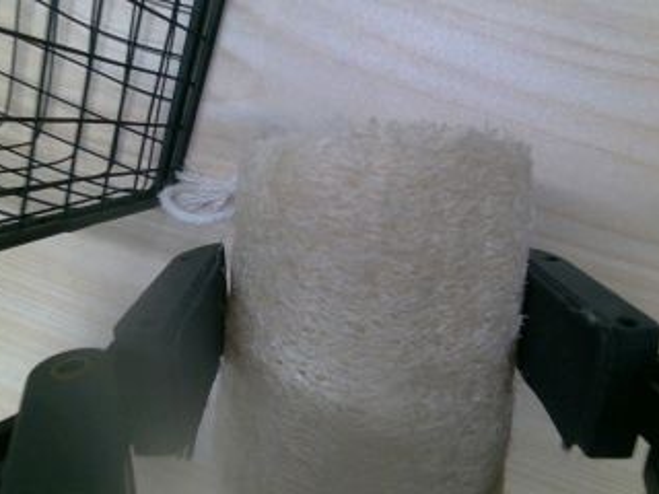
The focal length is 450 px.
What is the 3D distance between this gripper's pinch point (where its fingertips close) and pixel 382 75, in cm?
5.4

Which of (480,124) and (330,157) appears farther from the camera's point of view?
(480,124)

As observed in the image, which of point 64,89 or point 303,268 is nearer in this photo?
point 303,268

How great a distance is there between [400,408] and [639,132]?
0.096 metres

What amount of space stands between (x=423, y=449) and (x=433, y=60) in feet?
0.308

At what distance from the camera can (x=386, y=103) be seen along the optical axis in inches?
4.79

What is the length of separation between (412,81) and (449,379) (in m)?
0.081

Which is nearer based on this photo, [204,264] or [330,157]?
[330,157]

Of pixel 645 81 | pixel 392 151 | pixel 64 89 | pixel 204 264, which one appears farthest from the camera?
pixel 64 89

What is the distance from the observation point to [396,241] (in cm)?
6.8

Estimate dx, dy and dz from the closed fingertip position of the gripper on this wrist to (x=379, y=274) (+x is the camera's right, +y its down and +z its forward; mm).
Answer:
(1, -2, -43)

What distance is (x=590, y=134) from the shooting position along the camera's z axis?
0.379 ft

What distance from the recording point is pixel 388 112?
122 mm

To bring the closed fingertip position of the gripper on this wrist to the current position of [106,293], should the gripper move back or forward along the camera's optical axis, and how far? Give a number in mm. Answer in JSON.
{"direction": "forward", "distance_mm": 38}

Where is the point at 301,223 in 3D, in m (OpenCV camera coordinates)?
(-0.004, -0.004, 0.071)

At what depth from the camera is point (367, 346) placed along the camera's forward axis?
71 mm

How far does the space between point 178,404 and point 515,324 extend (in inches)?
2.33

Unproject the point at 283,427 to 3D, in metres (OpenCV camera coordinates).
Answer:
(-0.008, 0.031, 0.076)

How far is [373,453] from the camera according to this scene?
2.86 inches

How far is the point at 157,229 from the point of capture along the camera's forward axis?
5.60 inches

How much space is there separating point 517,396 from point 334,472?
0.276 ft

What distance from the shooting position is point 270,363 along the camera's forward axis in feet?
0.249

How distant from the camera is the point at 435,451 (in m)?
0.073

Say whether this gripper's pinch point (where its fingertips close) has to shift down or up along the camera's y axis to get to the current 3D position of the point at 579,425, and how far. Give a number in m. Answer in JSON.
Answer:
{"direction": "down", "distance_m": 0.022}

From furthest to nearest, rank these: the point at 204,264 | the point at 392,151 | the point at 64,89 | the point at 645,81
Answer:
the point at 64,89 > the point at 645,81 > the point at 204,264 > the point at 392,151

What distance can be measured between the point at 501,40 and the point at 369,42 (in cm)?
3.3

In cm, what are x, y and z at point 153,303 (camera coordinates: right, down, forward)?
(-3.0, 1.0, 7.5)
